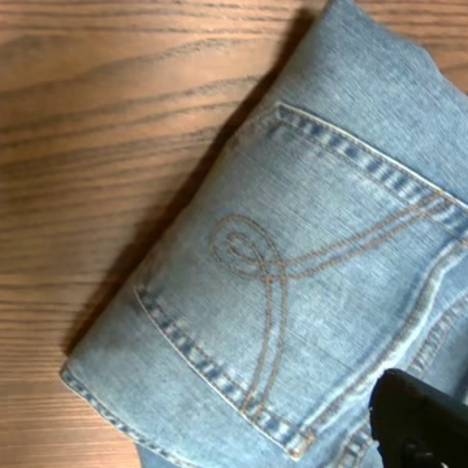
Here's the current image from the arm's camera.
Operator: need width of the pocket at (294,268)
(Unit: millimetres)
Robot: Close to 118 mm.
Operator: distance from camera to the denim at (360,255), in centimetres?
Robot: Somewhere near 18.0 cm.
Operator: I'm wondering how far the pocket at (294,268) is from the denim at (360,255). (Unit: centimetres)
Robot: Around 2.9 cm, point to point.
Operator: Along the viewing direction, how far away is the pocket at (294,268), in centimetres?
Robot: Looks like 18.2 cm.
